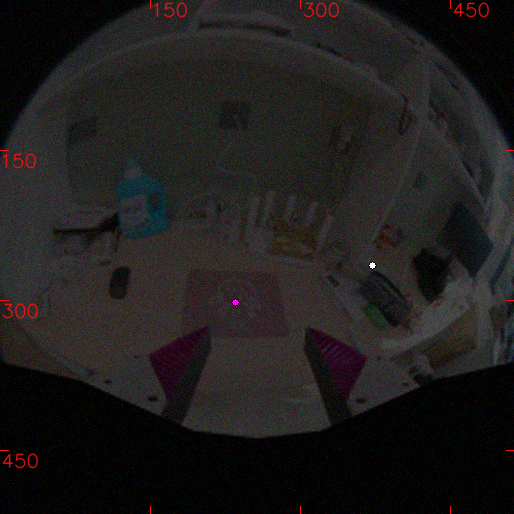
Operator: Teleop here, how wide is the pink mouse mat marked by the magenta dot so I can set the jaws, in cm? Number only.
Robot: 26.1
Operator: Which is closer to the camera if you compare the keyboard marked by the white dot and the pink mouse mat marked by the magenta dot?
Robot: pink mouse mat
